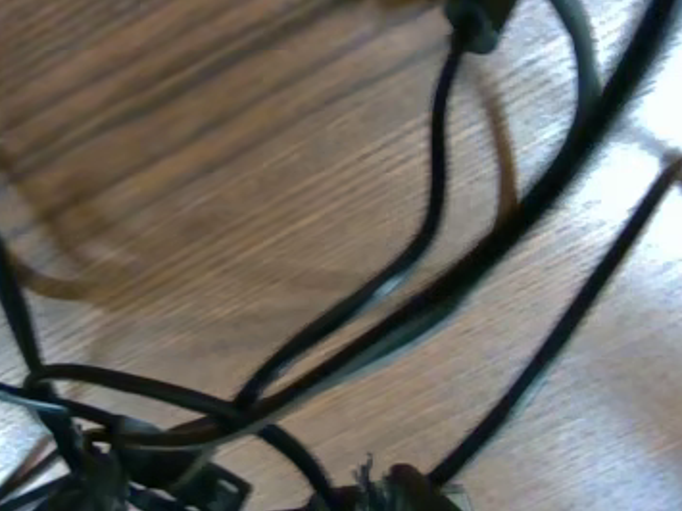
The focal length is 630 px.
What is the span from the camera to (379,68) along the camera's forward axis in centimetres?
14.8

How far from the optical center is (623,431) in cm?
22.8

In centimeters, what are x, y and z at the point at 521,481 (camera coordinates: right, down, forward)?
(6.3, 8.0, 22.8)

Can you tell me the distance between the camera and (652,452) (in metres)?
0.24

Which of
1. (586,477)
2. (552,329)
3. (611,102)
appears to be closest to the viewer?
(611,102)

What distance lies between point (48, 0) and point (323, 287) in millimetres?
96

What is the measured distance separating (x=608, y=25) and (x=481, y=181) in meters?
0.05

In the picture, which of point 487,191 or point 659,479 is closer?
point 487,191

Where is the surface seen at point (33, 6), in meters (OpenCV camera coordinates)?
(-0.064, -0.052, 0.123)

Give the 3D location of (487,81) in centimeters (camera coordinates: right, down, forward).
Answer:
(3.5, -4.2, 15.6)

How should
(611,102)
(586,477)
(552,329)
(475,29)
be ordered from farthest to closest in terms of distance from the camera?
(586,477)
(552,329)
(611,102)
(475,29)

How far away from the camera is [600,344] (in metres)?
0.21

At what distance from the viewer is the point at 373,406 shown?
0.20m

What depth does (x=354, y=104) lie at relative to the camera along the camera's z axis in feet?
0.49

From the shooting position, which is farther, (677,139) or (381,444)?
(381,444)

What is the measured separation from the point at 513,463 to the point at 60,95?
0.611ft

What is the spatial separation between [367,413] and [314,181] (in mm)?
80

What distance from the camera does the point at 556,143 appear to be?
0.17m

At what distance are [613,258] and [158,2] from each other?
0.14 m

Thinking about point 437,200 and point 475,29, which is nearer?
point 475,29

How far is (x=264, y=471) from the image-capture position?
0.20m

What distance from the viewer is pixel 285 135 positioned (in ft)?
0.49

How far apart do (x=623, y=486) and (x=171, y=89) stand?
0.709 ft
